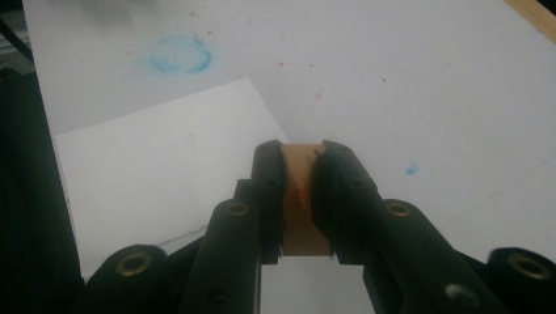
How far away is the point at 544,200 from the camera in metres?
0.223

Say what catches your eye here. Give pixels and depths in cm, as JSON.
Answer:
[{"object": "small tan block", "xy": [302, 196], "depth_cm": 9.7}]

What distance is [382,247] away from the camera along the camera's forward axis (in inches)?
2.57

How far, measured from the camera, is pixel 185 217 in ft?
0.584

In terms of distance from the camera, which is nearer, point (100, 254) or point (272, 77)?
point (100, 254)

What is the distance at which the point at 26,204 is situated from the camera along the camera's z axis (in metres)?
0.173

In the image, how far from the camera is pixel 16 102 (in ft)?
0.681

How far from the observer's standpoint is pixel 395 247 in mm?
61

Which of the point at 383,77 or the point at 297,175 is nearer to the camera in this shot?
the point at 297,175

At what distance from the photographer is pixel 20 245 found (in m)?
0.162

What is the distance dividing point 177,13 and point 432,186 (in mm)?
264

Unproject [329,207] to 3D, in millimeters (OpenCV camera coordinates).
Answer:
(16, 16, 87)

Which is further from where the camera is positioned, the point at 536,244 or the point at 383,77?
the point at 383,77

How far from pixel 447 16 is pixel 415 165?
0.210 m

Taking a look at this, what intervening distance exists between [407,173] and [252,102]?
131mm

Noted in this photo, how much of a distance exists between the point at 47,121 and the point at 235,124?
0.130 metres

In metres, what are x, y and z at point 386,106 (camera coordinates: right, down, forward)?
(0.093, -0.043, 0.244)

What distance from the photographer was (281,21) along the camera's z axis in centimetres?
27.5
